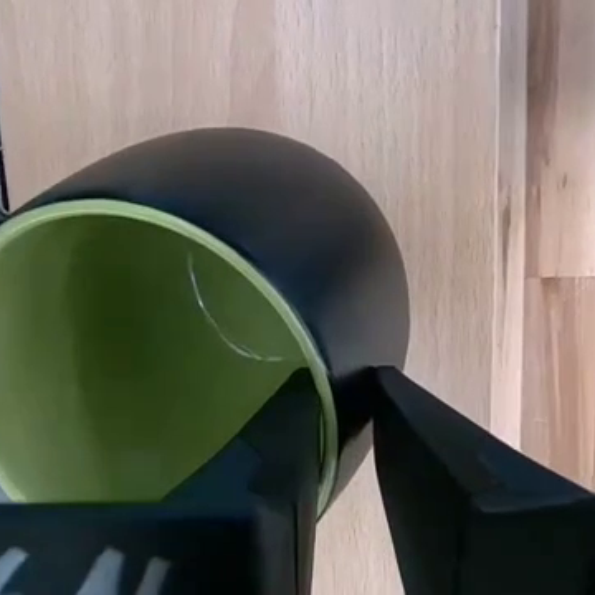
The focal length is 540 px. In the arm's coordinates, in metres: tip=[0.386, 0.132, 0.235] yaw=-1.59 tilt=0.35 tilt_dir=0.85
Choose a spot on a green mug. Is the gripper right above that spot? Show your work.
Green mug: at (192, 275)
Spot straight below the gripper: (352, 389)
Gap right in the image ≈ -0.055 m
Gap up in the image ≈ 0.018 m
Image right, in the arm's axes = (cos(yaw), sin(yaw)) = (cos(-1.59), sin(-1.59)) = (-0.019, -1.000)
Image up, in the arm's axes = (-sin(yaw), cos(yaw)) = (1.000, -0.019)
Move = gap right × image right + gap up × image up = -0.055 × (-0.019, -1.000) + 0.018 × (1.000, -0.019) = (0.019, 0.055) m
New position = tip + move = (0.386, 0.132) + (0.019, 0.055) = (0.405, 0.187) m
Length of the move = √(0.019² + 0.055²) = 0.058 m
Lined up (within 0.02 m)? 0.058 ≥ 0.02, so no
